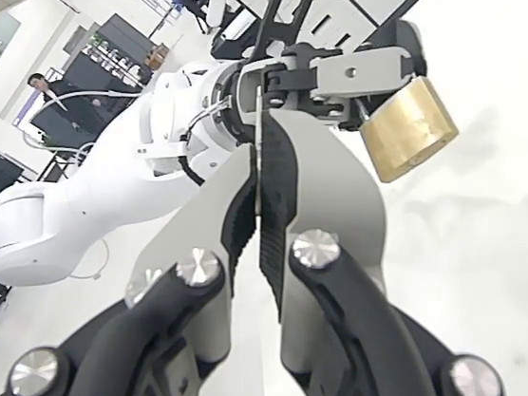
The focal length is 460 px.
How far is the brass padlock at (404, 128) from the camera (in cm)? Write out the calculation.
True span ≈ 4.2 cm
Endpoints: (369, 152), (443, 104)
Span in pixels = sqrt((443 - 369)^2 + (152 - 104)^2) = 88 px
Distance from the camera = focal length * true span / span in pixels = 460 * 4.2 / 88 = 22.0 cm
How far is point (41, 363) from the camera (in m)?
0.068
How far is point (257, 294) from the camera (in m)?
0.535
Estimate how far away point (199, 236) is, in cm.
8.9
